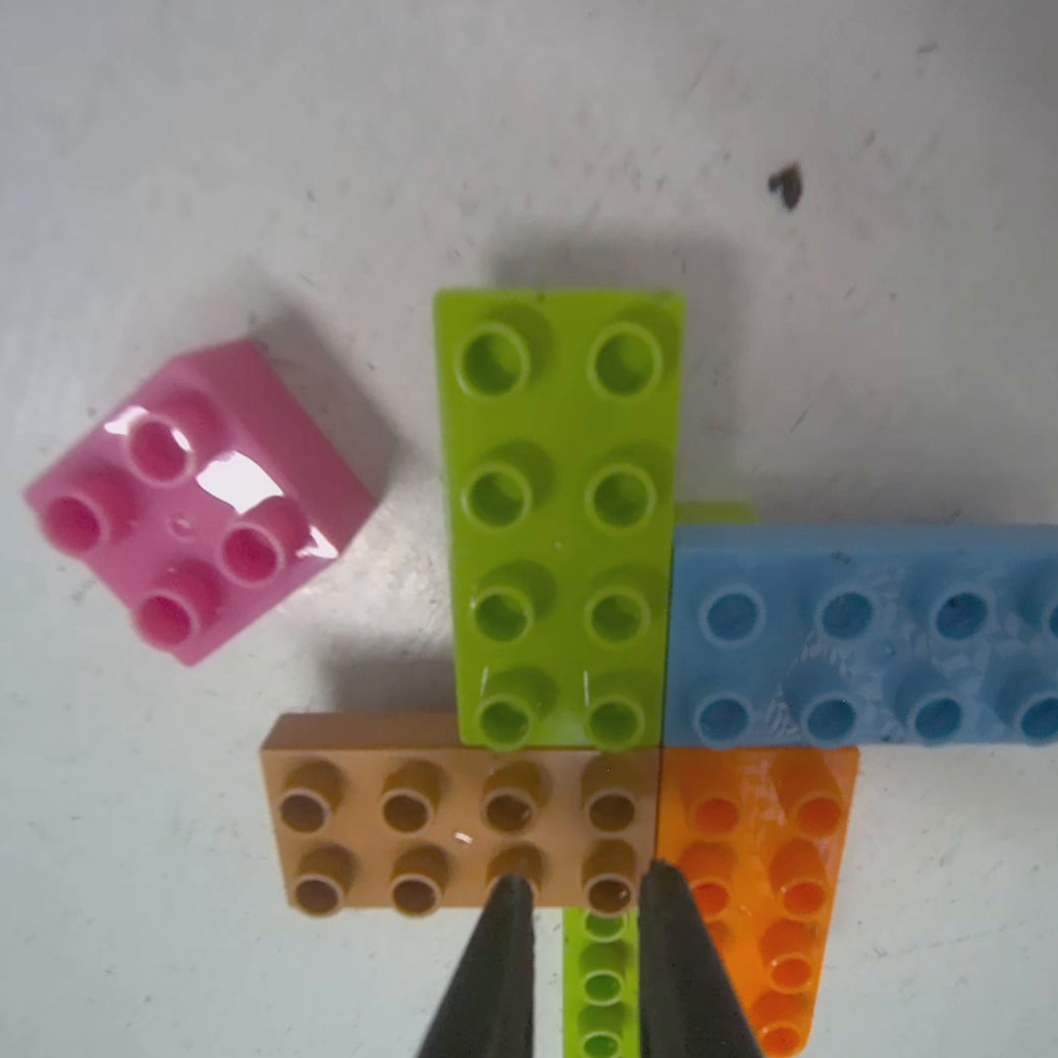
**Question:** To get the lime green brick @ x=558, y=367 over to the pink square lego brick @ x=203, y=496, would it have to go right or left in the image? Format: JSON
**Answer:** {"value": "left"}

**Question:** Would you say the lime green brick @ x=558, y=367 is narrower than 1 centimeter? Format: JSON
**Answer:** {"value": false}

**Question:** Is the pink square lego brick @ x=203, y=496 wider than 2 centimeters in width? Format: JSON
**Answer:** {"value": true}

